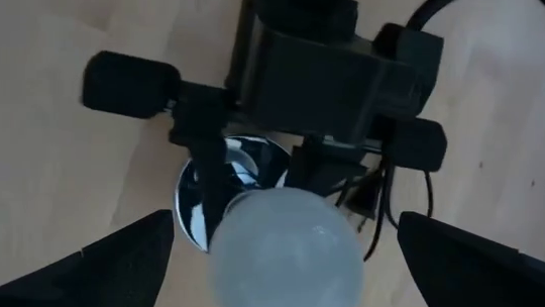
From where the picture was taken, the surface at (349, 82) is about 11.6 centimeters away.
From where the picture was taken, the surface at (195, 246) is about 26.4 centimeters away.
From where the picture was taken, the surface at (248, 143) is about 25.3 centimeters away.
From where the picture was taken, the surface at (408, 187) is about 31.6 centimeters away.
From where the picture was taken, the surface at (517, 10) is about 33.5 centimeters away.
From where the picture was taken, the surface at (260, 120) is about 11.7 centimeters away.
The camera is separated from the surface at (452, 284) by 8.3 centimeters.
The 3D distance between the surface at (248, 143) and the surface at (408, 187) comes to 16.3 centimeters.
